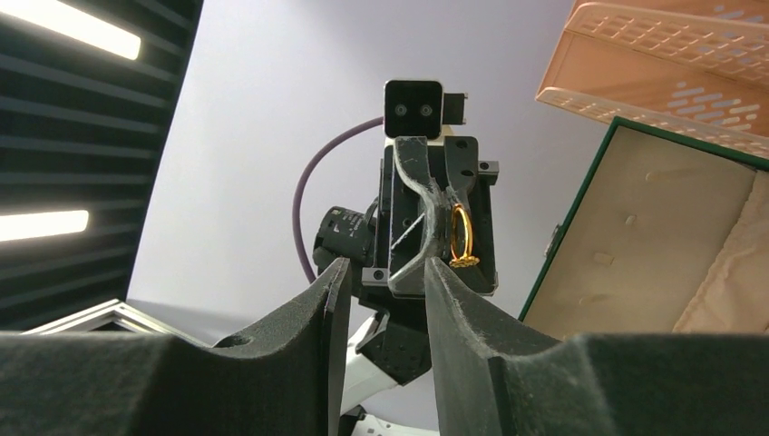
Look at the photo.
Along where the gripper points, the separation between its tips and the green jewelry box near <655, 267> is 95mm.
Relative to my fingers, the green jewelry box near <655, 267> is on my right.
